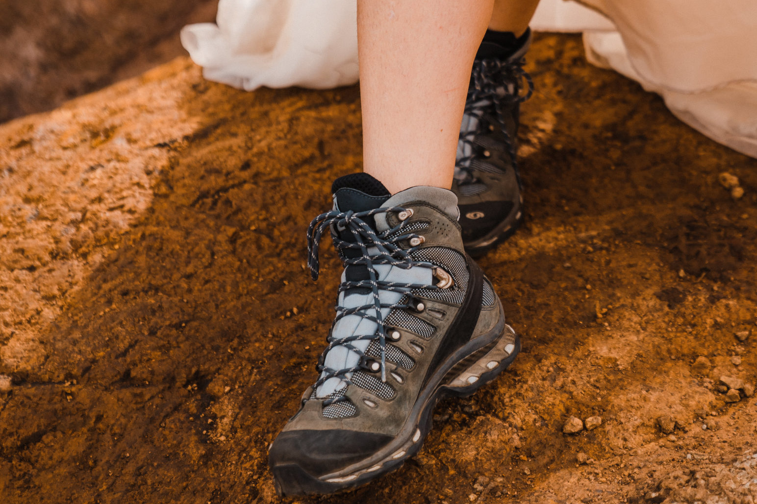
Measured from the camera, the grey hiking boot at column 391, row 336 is 30 inches away.
